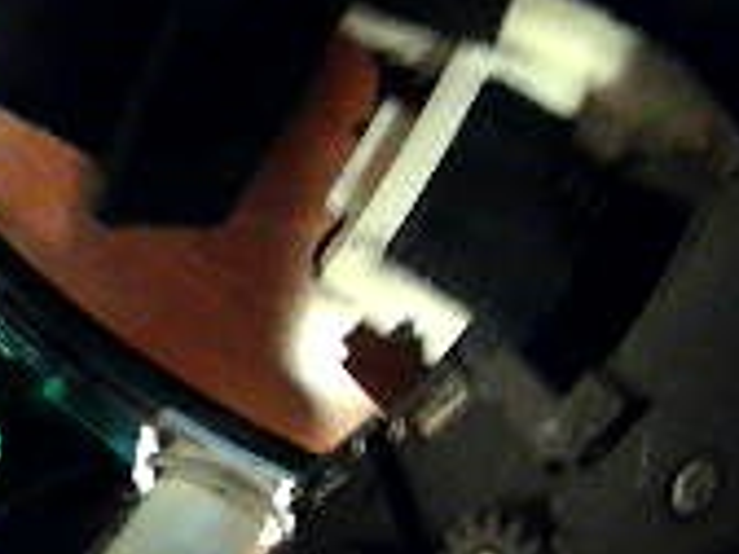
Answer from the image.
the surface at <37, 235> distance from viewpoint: 8.9cm
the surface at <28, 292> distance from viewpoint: 18.7cm
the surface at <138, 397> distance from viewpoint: 20.6cm
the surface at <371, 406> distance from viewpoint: 10.4cm
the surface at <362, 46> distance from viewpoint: 6.0cm
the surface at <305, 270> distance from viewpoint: 8.5cm
